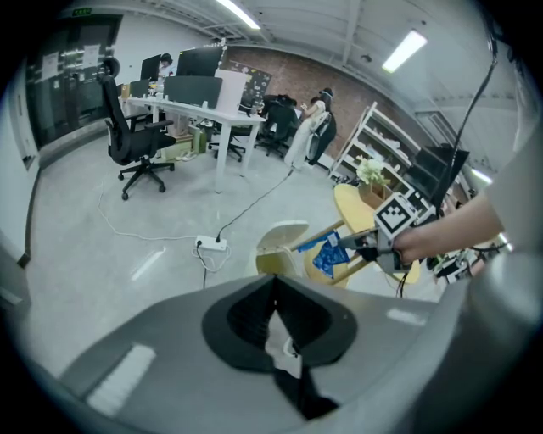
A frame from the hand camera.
[INFO] the spot at (178,164) distance from lens: 1.38 m.
[INFO] the spot at (232,204) camera distance: 1.25 m.
[INFO] the spot at (270,218) z-depth: 1.30 m.
[INFO] distant one of the spot at (265,115), the spot at (277,201): The spot at (265,115).
[INFO] the spot at (362,277) depth: 1.13 m.
[INFO] depth of the spot at (260,150): 2.58 m.
